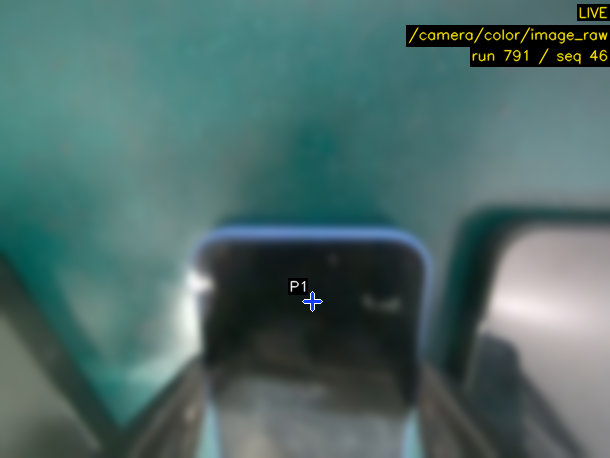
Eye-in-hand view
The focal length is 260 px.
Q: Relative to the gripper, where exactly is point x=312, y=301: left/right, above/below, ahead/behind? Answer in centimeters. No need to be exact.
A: 0 cm right, 3 cm up, 0 cm forward
